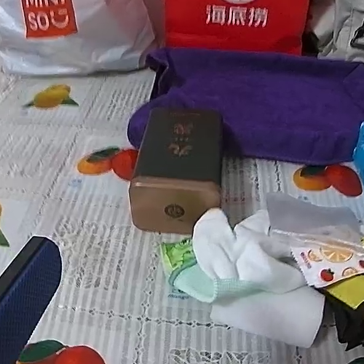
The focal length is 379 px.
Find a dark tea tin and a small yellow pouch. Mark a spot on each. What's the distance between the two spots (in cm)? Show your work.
Dark tea tin: pixel (177, 176), depth ≈ 32.0 cm
Small yellow pouch: pixel (361, 296), depth ≈ 25.6 cm
Difference across the image ≈ 16.9 cm
Depth difference = 32.0 − 25.6 = 6.4 cm
Distance = √(difference across the image² + depth difference²) = √(16.9² + 6.4²) = 18.1 cm
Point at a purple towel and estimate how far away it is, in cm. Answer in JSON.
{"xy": [269, 100], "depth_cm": 54.0}
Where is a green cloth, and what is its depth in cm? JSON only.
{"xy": [192, 275], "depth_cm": 27.0}
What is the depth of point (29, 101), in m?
0.50
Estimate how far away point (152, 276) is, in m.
0.30
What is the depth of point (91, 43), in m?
0.51
